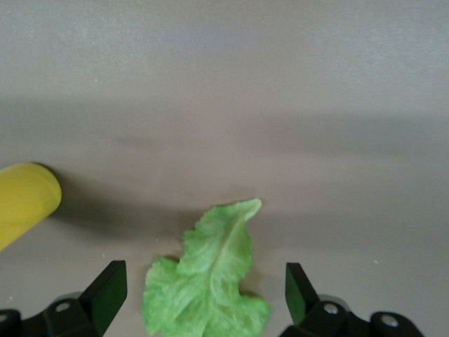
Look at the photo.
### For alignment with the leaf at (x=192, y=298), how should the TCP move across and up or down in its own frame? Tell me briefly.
Move the gripper 19 millimeters left and 64 millimeters down.

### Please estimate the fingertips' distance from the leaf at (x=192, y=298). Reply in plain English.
Straight-line range from the fingertips to the leaf at (x=192, y=298): 97 millimeters.

